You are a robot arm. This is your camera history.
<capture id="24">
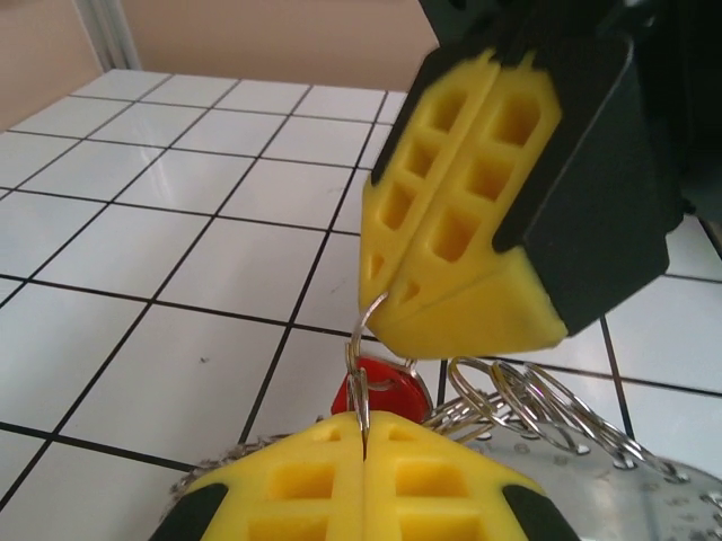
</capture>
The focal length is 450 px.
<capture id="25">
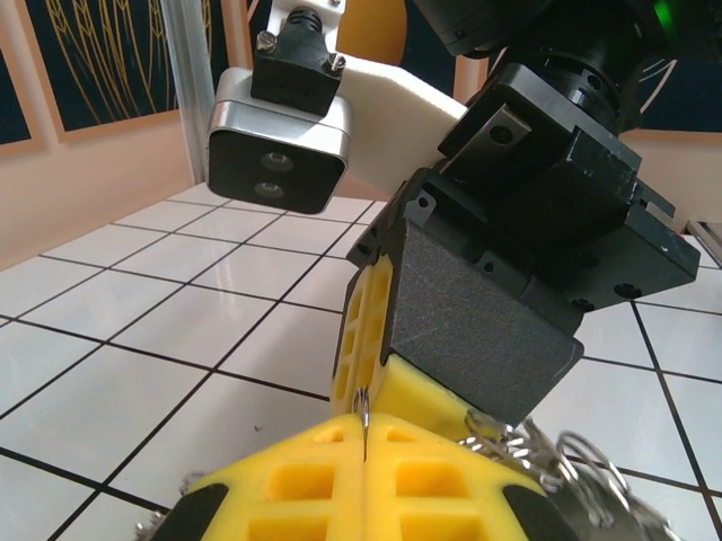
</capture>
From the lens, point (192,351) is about 33.8 cm away.
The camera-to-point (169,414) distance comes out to 28.1 cm.
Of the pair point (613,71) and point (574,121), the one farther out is point (613,71).
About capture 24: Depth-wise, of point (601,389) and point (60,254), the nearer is point (601,389).
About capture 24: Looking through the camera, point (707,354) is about 27.2 cm away.
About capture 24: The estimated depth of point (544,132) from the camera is 7.8 cm.
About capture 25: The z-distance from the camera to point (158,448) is 25.8 cm.
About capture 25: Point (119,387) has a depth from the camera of 30.3 cm.
